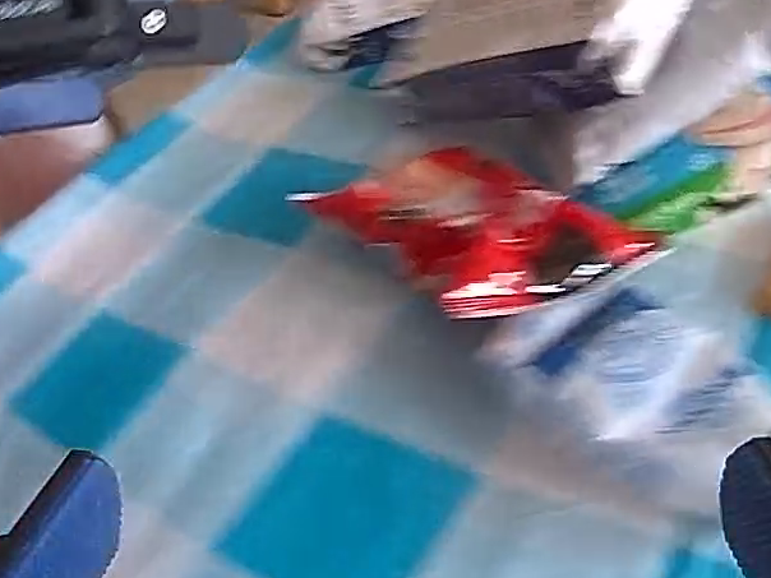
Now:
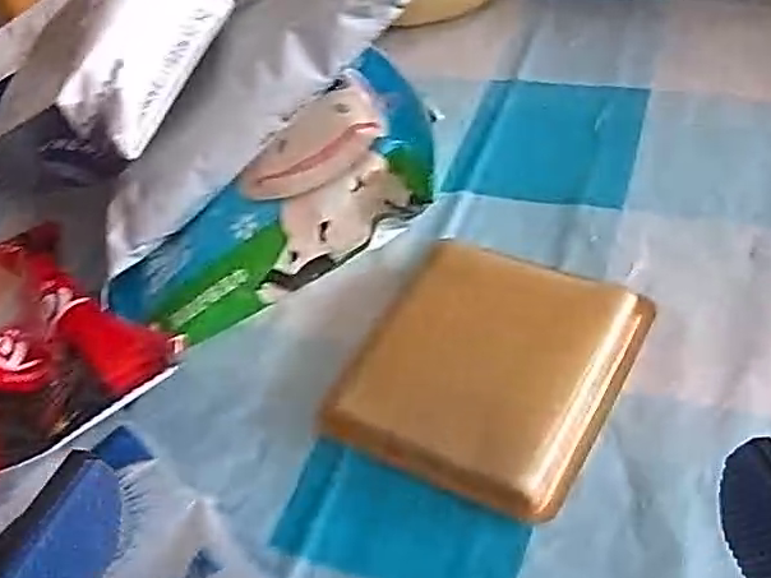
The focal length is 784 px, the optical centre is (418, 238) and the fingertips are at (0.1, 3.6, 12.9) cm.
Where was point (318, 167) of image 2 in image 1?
[750, 131]
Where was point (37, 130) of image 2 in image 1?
[530, 60]
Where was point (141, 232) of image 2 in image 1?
[614, 154]
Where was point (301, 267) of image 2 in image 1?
[734, 198]
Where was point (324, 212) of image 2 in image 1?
[757, 162]
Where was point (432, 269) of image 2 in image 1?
out of view
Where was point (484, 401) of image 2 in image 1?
out of view
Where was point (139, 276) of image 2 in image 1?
[601, 188]
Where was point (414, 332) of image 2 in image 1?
out of view
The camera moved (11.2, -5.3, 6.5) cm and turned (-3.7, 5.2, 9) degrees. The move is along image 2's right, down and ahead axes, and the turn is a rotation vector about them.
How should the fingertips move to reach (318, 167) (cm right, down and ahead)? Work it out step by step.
Same point in image 1: (750, 131)
Lens distortion: too large to triangulate
Estimated depth ≈ 20.0 cm
Right of the camera = (x − centre x) × depth / focal length = (318 − 418) × 20.0 / 784 = -2.6 cm
Down from the camera = (y − centre y) × depth / focal length = (167 − 238) × 20.0 / 784 = -1.8 cm
From the fingertips = (right, down, depth) − fingertips = (-2.6, -1.8, 20.0) − (0.1, 3.6, 12.9) = (-2.7, -5.4, 7.1) cm
Between the fingers? no
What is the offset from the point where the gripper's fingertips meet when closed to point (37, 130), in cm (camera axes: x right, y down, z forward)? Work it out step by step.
Same point in image 1: (530, 60)
Lens distortion: too large to triangulate
Estimated depth ≈ 20.0 cm
Right of the camera ≈ -10.7 cm
Down from the camera ≈ -3.0 cm
From the fingertips = (right, down, depth) − fingertips = (-10.7, -3.0, 20.0) − (0.1, 3.6, 12.9) = (-10.8, -6.6, 7.1) cm
Between the fingers? no
